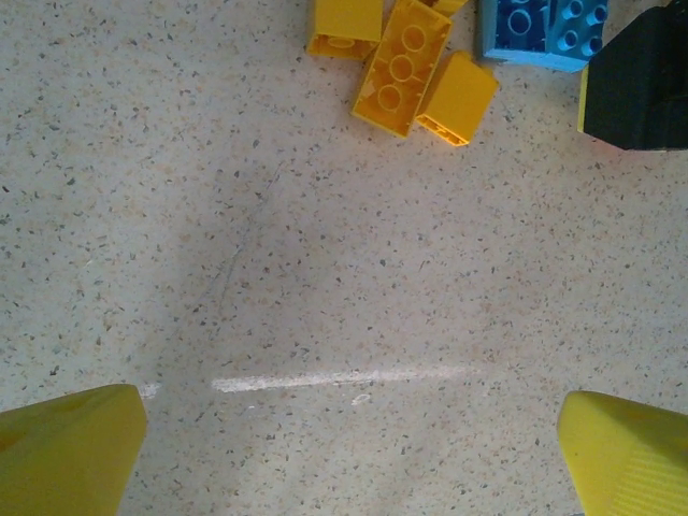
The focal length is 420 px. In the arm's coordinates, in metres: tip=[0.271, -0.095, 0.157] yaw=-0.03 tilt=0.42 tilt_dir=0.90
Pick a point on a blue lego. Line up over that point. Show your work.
Blue lego: pixel (555, 34)
Where the gripper would land: (282, 284)
Offset right in the image ≈ 0.148 m
Offset up in the image ≈ 0.137 m
Image right, in the arm's axes = (cos(yaw), sin(yaw)) = (cos(-0.03), sin(-0.03)) = (1.000, -0.030)
Image up, in the arm's axes = (-sin(yaw), cos(yaw)) = (0.030, 1.000)
Move = offset right × image right + offset up × image up = 0.148 × (1.000, -0.030) + 0.137 × (0.030, 1.000) = (0.152, 0.133) m
Target = tip + move = (0.271, -0.095) + (0.152, 0.133) = (0.423, 0.038) m
Distance to move = √(0.152² + 0.133²) = 0.202 m
Lined up before the move (within 0.02 m)? 0.202 ≥ 0.02, so no
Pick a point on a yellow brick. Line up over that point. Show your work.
Yellow brick: pixel (345, 27)
Where the gripper would land: (282, 284)
Offset right in the image ≈ 0.027 m
Offset up in the image ≈ 0.126 m
Image right, in the arm's axes = (cos(yaw), sin(yaw)) = (cos(-0.03), sin(-0.03)) = (1.000, -0.030)
Image up, in the arm's axes = (-sin(yaw), cos(yaw)) = (0.030, 1.000)
Move = offset right × image right + offset up × image up = 0.027 × (1.000, -0.030) + 0.126 × (0.030, 1.000) = (0.031, 0.125) m
Target = tip + move = (0.271, -0.095) + (0.031, 0.125) = (0.302, 0.030) m
Distance to move = √(0.031² + 0.125²) = 0.129 m
Lined up before the move (within 0.02 m)? 0.129 ≥ 0.02, so no
